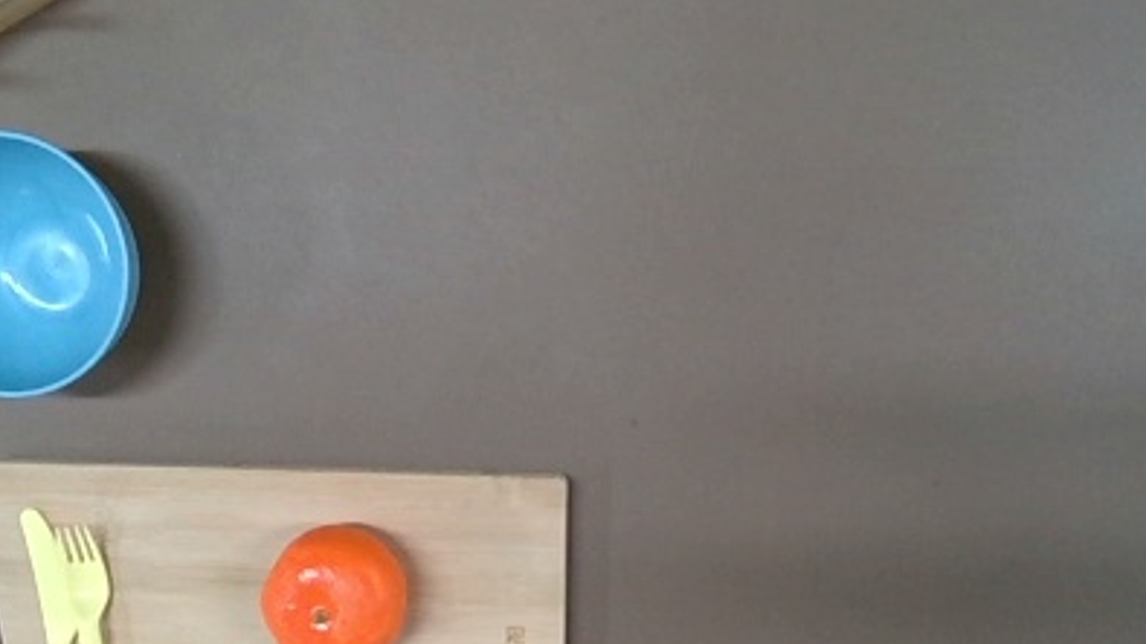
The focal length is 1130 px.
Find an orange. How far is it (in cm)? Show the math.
Pixel: (332, 599)
Opposite edges: (262, 597), (407, 597)
Size in pixels = 407 - 262 = 145 px
Actual size: about 7.4 cm
Depth = focal length * actual size / size in pixels = 1130 * 7.4 / 145 = 57.7 cm
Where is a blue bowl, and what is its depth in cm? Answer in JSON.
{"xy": [4, 242], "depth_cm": 60.6}
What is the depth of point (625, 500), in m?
0.625
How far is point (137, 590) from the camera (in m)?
0.637
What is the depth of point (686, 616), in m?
0.632
